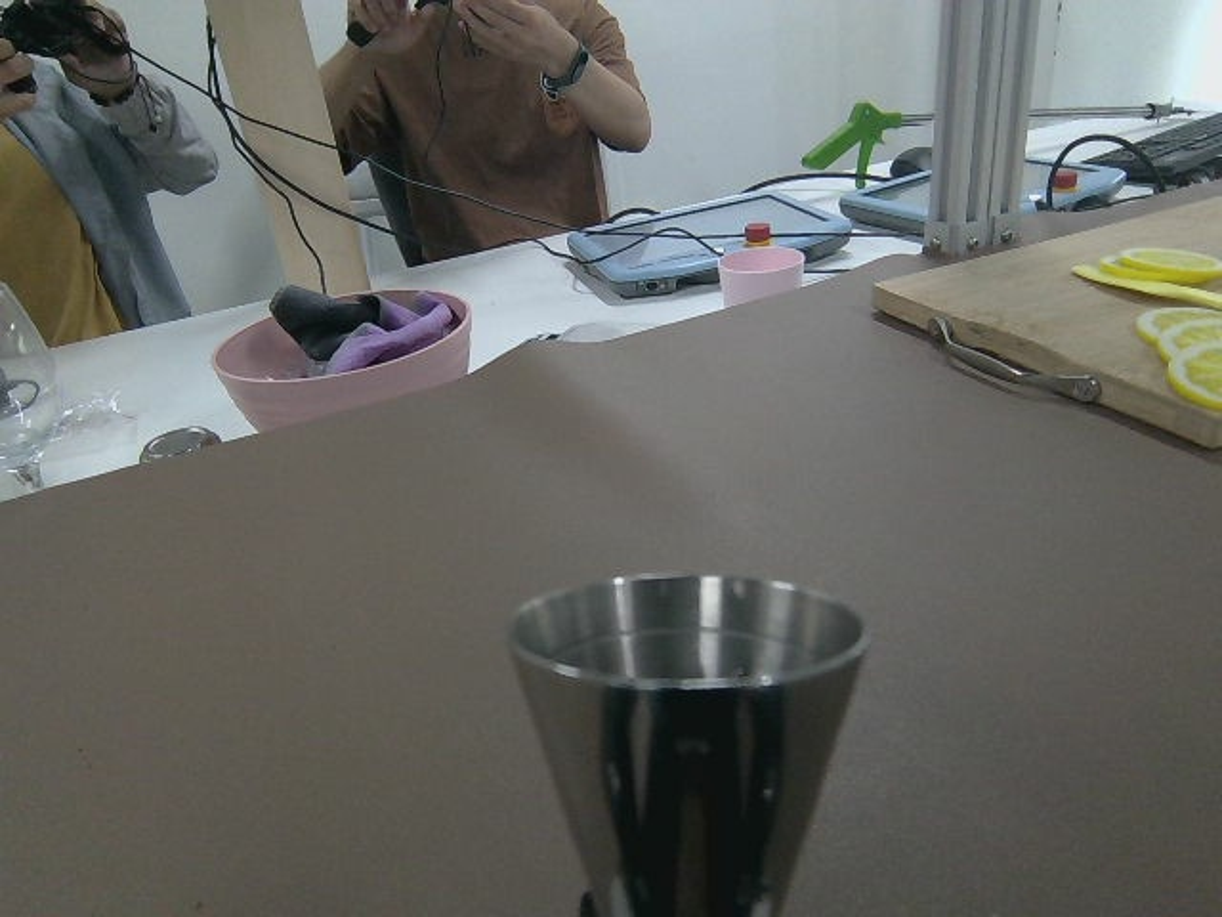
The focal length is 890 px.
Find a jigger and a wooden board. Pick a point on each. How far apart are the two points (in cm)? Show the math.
Jigger: pixel (690, 696), depth ~ 13.4 cm
Wooden board: pixel (1016, 304), depth ~ 51.5 cm
Gap across the image ~ 25.7 cm
Depth gap = 51.5 - 13.4 = 38.1 cm
Distance = sqrt(gap across the image**2 + depth gap**2) = sqrt(25.7**2 + 38.1**2) = 46.0 cm
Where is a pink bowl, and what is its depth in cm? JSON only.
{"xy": [260, 363], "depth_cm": 71.1}
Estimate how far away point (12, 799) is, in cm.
28.4
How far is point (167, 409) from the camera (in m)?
0.840
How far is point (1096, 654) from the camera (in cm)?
28.9
